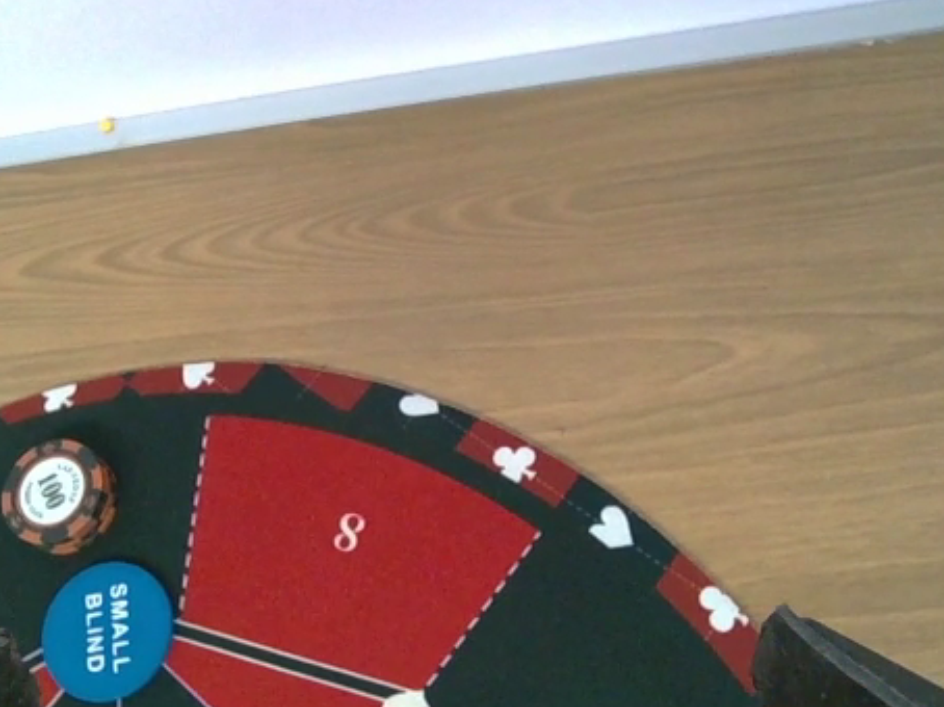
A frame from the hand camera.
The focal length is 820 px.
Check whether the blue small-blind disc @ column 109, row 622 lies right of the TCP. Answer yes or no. no
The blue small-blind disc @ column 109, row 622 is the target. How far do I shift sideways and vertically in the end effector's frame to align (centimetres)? 10.2 to the left / 13.0 down
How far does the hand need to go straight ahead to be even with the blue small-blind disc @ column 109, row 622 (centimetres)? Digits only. 15.2
